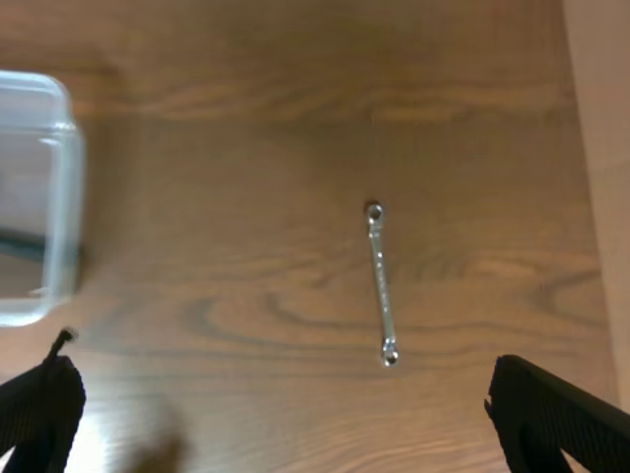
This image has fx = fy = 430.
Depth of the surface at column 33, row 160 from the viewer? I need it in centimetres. Close to 37.9 centimetres.
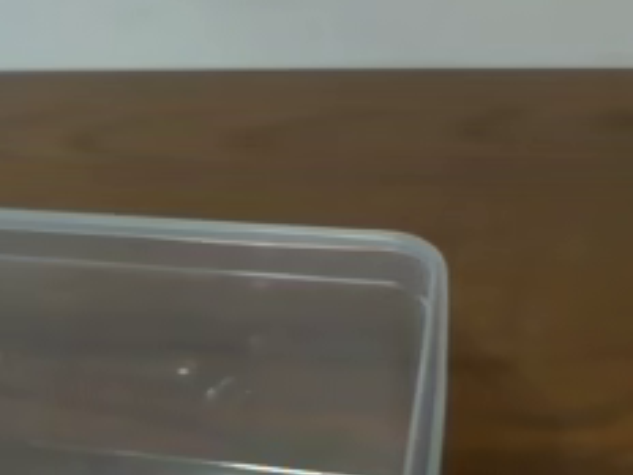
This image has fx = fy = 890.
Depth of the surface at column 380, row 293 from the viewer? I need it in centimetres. Close to 27.0 centimetres.
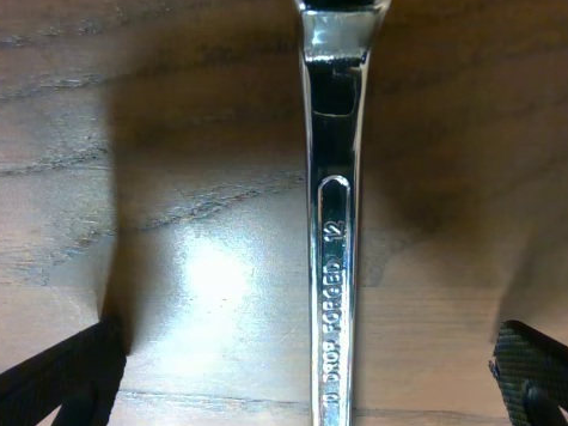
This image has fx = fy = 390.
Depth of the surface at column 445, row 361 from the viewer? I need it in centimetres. Close to 10.1 centimetres.
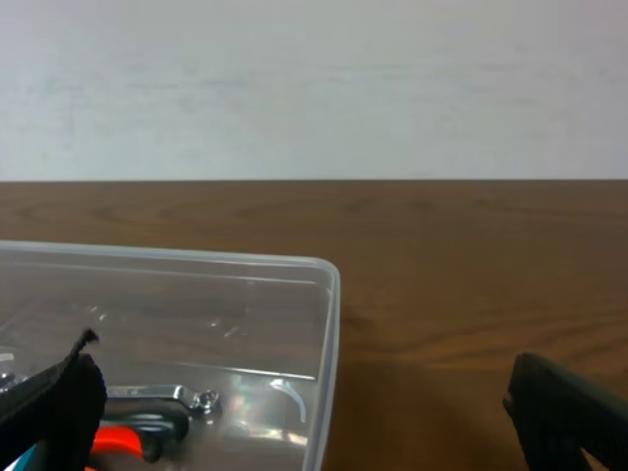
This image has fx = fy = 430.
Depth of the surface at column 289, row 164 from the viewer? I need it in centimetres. Close to 61.5 centimetres.
